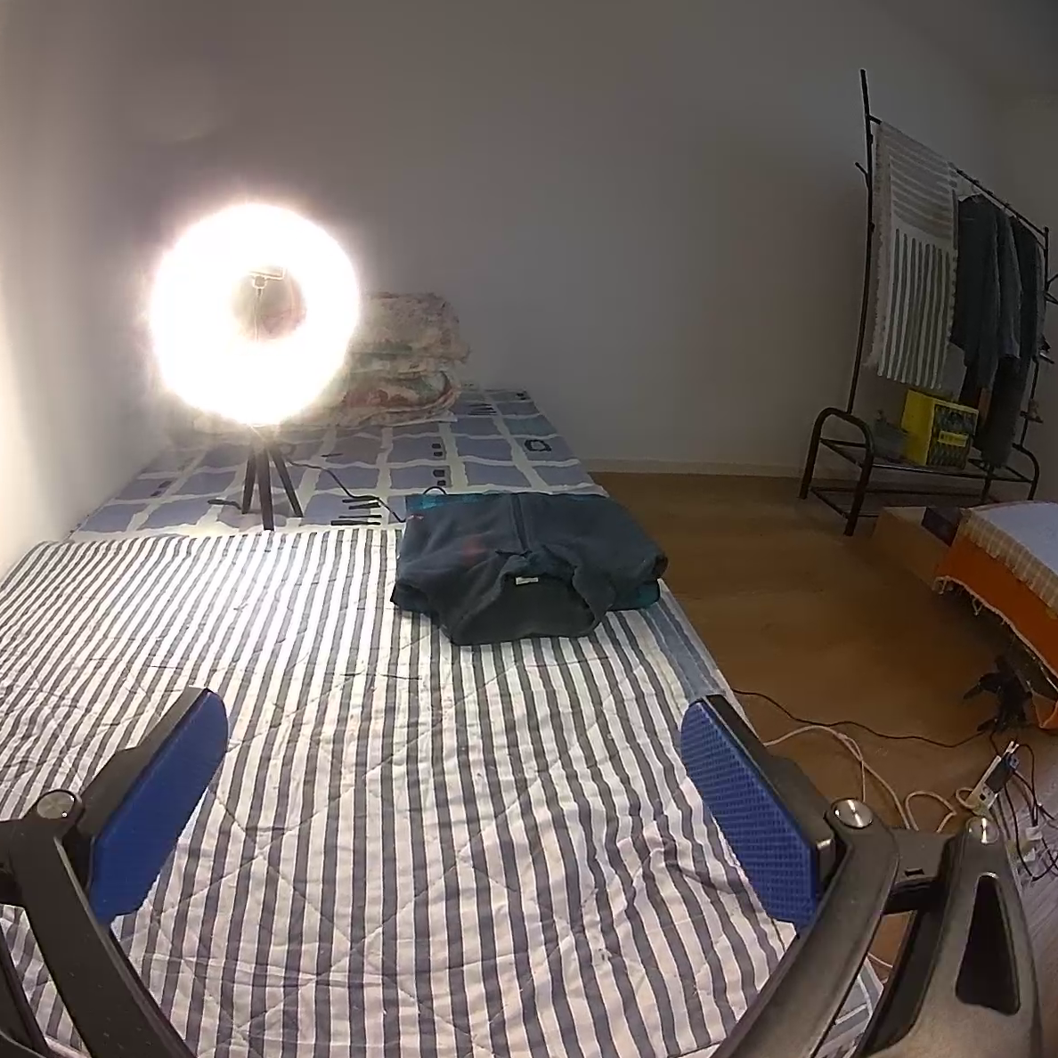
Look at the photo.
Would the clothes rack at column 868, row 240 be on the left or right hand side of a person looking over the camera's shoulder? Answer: Right
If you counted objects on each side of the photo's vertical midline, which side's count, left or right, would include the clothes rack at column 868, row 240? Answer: Right
